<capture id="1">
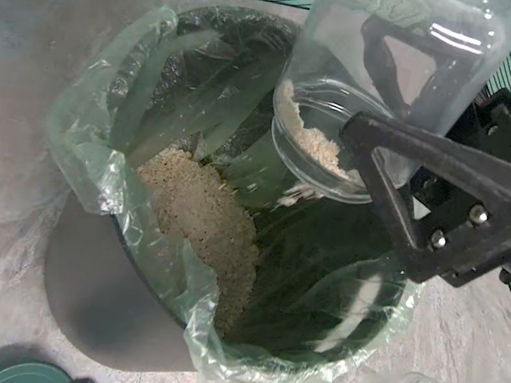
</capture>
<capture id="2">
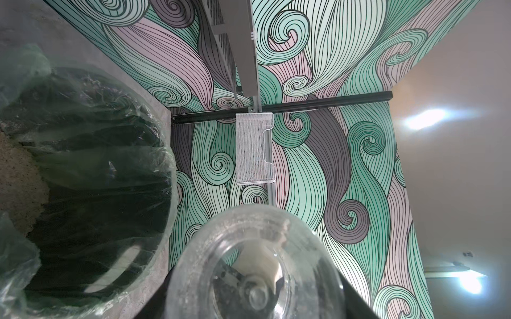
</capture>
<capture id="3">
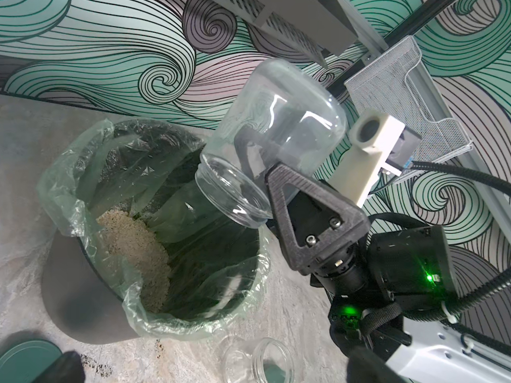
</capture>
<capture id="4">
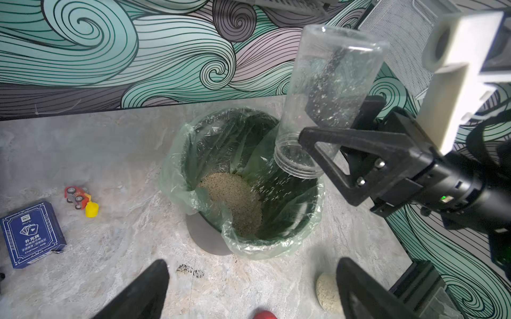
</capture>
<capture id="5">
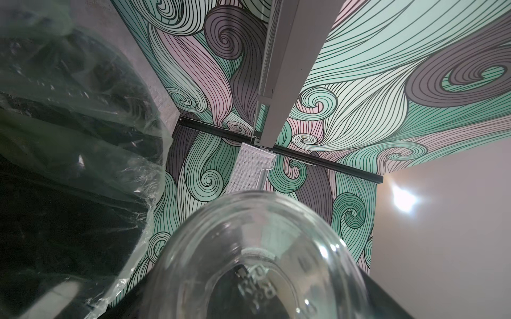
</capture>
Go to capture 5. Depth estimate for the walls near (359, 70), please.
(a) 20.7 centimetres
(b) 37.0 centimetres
b
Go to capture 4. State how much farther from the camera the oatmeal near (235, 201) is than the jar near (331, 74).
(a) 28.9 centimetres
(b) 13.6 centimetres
a
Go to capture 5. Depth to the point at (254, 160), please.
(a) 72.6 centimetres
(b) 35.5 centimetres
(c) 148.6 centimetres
a
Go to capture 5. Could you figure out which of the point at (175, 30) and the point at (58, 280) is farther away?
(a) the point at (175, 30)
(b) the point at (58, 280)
a
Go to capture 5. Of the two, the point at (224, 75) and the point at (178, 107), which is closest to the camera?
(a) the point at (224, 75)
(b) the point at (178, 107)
a
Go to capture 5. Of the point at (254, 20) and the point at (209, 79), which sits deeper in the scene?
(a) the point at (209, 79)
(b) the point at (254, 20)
a
